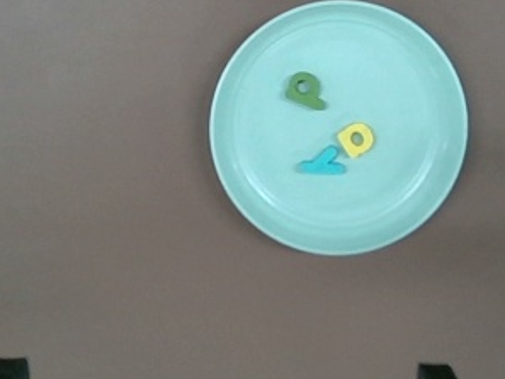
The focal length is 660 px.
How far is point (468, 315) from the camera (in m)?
0.554
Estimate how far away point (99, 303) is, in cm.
56.4
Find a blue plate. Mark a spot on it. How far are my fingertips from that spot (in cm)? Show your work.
Where the fingertips would meet: pixel (229, 378), depth ≈ 16.4 cm
Blue plate: pixel (339, 177), depth ≈ 53.5 cm
Forward = object depth − fingertip depth = 53.5 − 16.4 = 37.1 cm
Right of the fingertips ≈ 6.4 cm
Down from the fingertips ≈ -2.8 cm
Distance = √(forward² + right² + down²) = √(37.1² + 6.4² + (-2.8)²) = 37.8 cm
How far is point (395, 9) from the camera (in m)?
0.518
